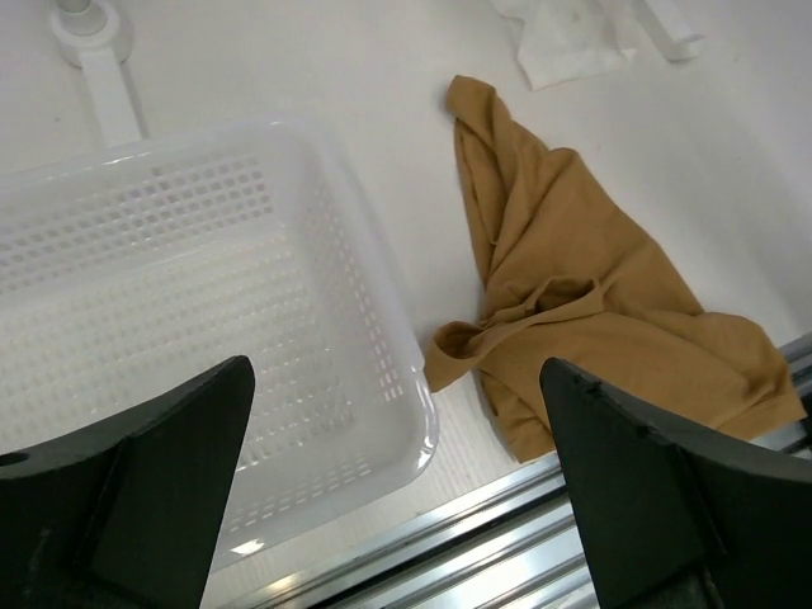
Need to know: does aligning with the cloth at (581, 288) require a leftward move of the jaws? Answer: No
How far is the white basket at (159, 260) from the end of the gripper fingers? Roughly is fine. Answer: 0.33 m
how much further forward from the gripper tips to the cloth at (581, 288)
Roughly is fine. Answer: 0.19 m
